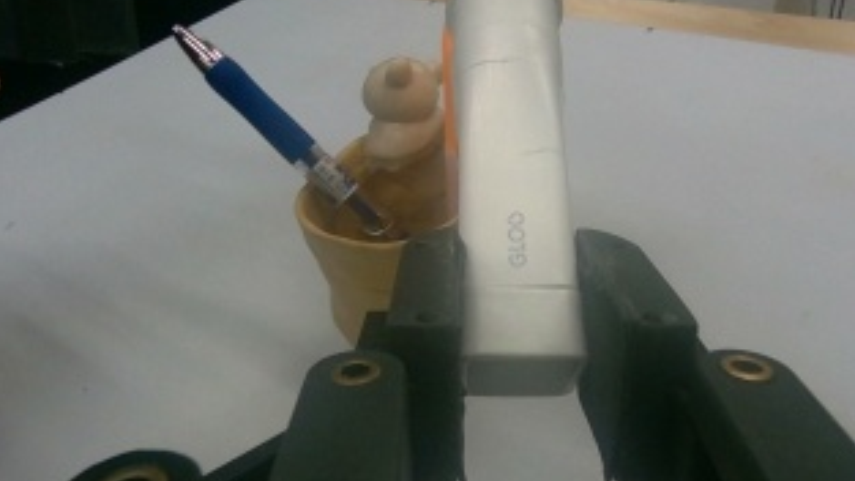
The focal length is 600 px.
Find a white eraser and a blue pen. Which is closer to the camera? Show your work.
White eraser: at (506, 4), depth ≈ 11.1 cm
Blue pen: at (228, 77), depth ≈ 18.8 cm
Depths: 11.1 < 18.8
Answer: white eraser
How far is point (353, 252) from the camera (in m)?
0.18
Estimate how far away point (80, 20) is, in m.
0.21
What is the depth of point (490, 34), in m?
0.11
